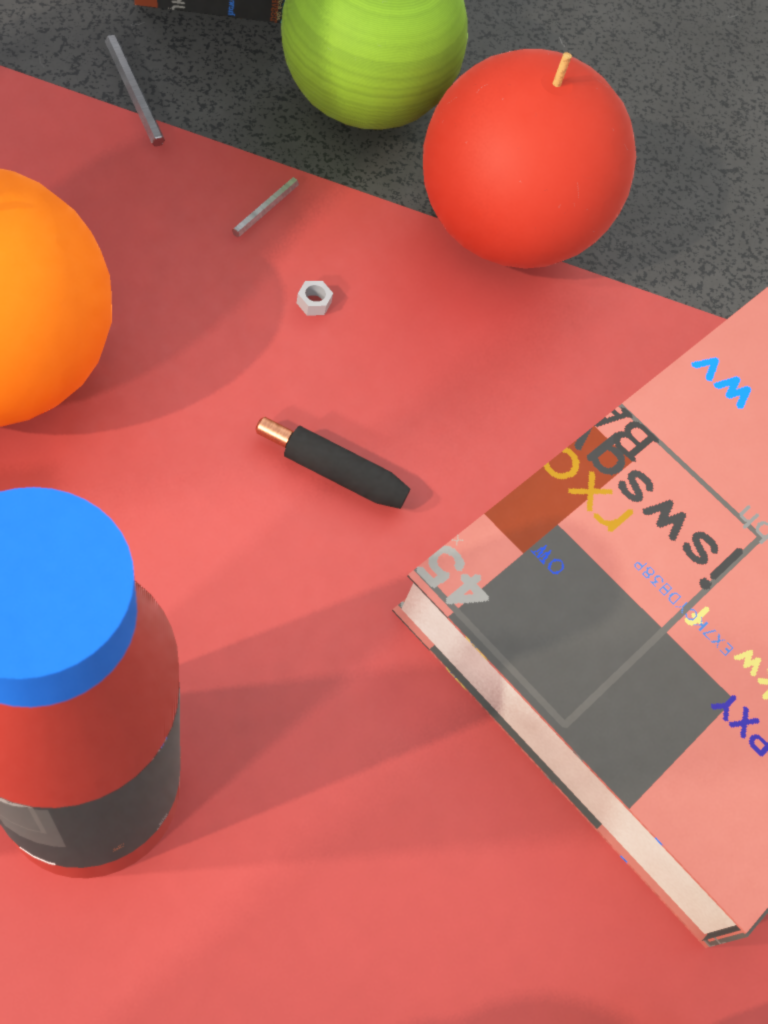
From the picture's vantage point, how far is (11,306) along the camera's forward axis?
264 mm

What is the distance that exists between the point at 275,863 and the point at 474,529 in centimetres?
9.8

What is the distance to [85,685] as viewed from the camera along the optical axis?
6.42 inches

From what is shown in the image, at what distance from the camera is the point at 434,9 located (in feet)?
1.132

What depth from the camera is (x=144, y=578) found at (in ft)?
0.974

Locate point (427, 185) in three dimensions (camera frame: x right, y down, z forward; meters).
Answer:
(0.014, -0.103, 0.347)

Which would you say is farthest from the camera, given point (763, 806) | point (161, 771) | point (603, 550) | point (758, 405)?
point (758, 405)

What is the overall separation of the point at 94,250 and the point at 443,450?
0.376 ft

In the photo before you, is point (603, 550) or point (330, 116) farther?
point (330, 116)

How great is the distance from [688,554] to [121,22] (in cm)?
27.2

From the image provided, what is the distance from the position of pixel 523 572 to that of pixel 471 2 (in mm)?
255

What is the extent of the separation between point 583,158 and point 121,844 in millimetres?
224

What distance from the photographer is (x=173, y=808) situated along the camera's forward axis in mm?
262

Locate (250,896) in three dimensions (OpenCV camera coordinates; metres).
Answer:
(-0.032, 0.092, 0.264)

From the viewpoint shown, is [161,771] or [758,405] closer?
[161,771]

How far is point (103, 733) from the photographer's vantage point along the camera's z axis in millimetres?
178

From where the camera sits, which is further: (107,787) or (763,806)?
(763,806)

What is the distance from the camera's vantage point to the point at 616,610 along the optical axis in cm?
28.8

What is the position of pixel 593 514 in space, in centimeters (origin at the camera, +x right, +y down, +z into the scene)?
(5.7, 0.1, 30.0)

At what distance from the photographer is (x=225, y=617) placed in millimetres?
296

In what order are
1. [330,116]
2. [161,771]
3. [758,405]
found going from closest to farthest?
[161,771]
[758,405]
[330,116]

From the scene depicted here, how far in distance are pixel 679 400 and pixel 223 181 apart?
6.50 inches

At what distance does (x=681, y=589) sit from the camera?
294mm
